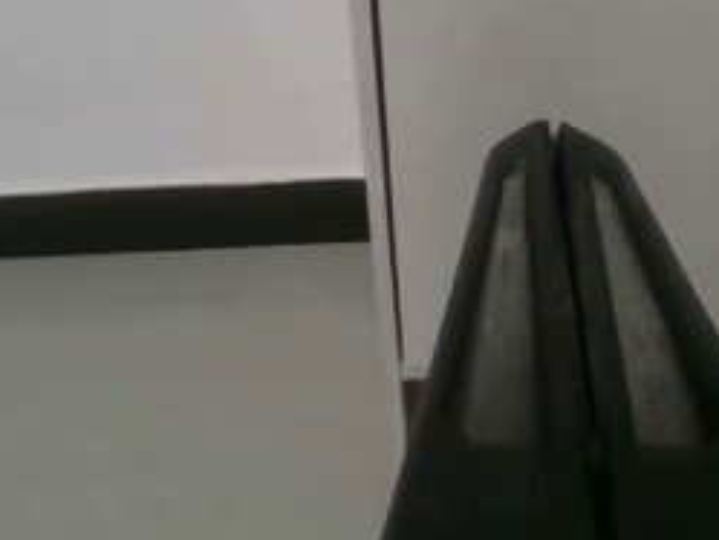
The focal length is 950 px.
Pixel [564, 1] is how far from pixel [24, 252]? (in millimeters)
595 mm
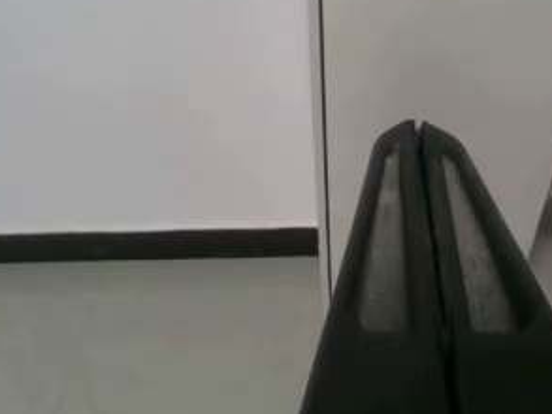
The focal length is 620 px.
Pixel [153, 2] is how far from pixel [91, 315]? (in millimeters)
522 mm
